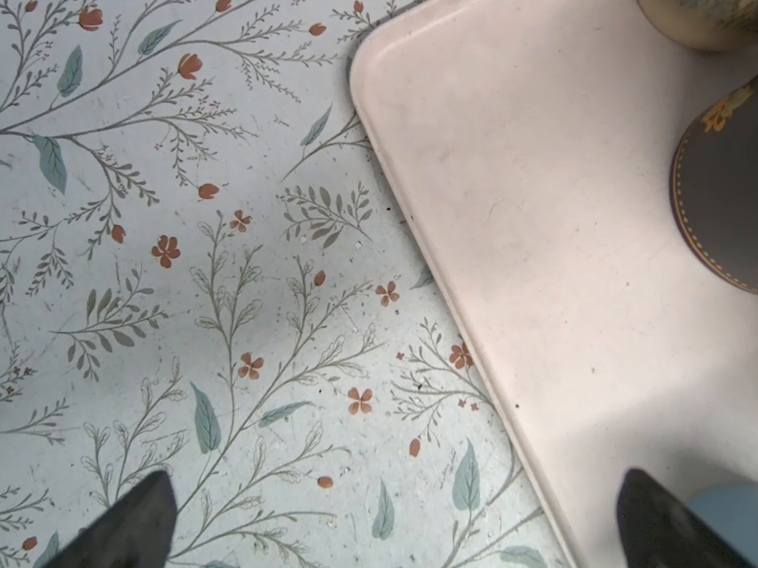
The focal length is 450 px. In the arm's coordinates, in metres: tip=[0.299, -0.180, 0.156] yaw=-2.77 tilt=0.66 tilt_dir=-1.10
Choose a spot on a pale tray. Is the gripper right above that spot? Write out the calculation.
Pale tray: at (529, 101)
Going straight down, the gripper lands at: (414, 395)
Error right in the picture: about 0.066 m
Error up in the picture: about 0.149 m
Picture right, in the arm's axes = (cos(yaw), sin(yaw)) = (cos(-2.77), sin(-2.77)) = (-0.932, -0.363)
Picture up, in the arm's axes = (-sin(yaw), cos(yaw)) = (0.363, -0.932)
Move = error right * picture right + error up * picture up = 0.066 * (-0.932, -0.363) + 0.149 * (0.363, -0.932) = (-0.007, -0.163) m
Target = tip + move = (0.299, -0.180) + (-0.007, -0.163) = (0.292, -0.343) m
Distance to move = sqrt((-0.007)^2 + (-0.163)^2) = 0.163 m
Lined up (within 0.02 m)? 0.163 >= 0.02, so no
